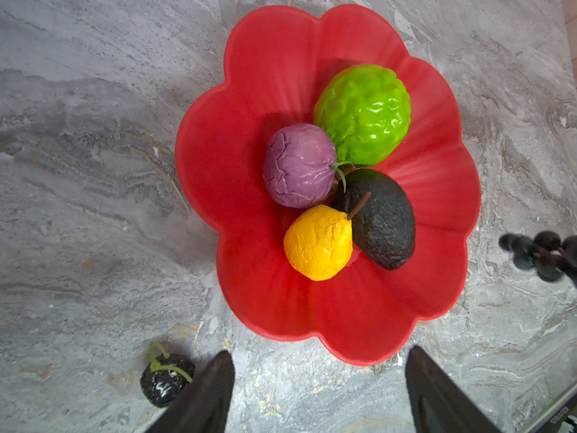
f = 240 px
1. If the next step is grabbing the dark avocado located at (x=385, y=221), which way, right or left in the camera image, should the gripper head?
right
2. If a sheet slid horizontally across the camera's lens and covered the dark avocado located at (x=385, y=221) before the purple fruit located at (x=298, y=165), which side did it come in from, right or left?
right
